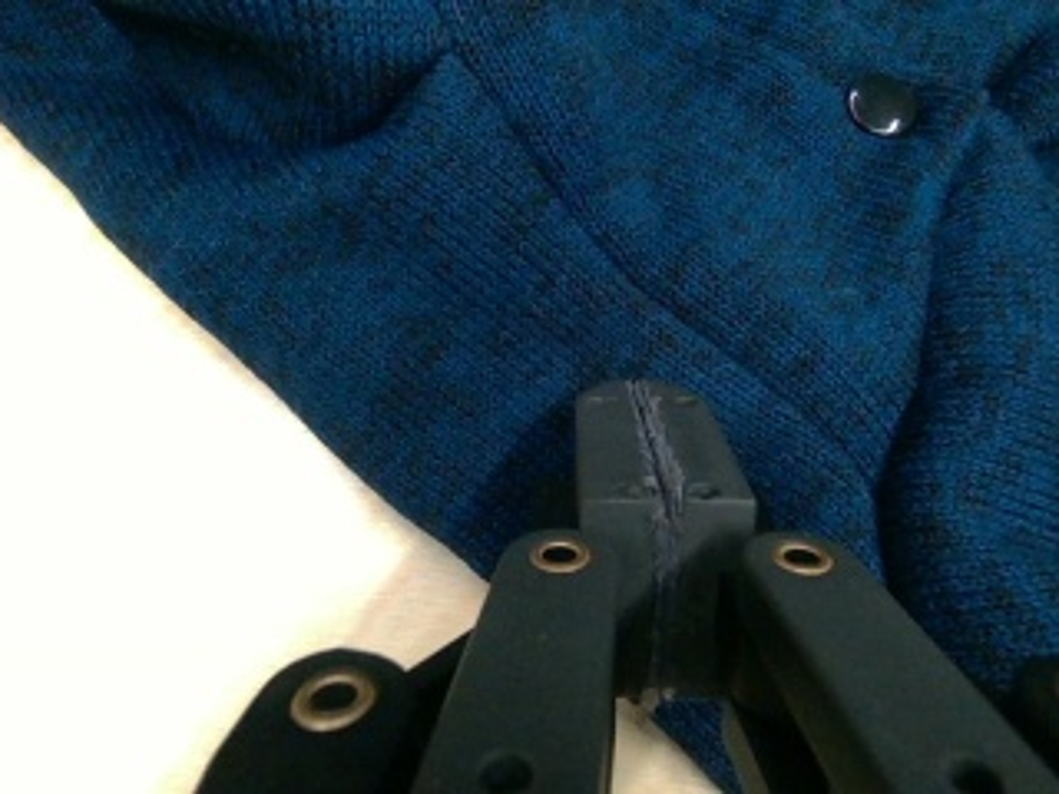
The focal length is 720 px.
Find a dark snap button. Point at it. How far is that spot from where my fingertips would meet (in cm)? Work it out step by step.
Where the fingertips would meet: pixel (633, 445), depth ≈ 11.4 cm
Dark snap button: pixel (881, 104), depth ≈ 12.8 cm
Ahead = object depth − fingertip depth = 12.8 − 11.4 = 1.4 cm
Right of the fingertips ≈ 4.6 cm
Down from the fingertips ≈ -6.0 cm
Straight-line distance = √(ahead² + right² + down²) = √(1.4² + 4.6² + (-6.0)²) = 7.7 cm
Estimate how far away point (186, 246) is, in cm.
12.1
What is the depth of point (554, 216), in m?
0.10
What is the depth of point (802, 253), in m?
0.11
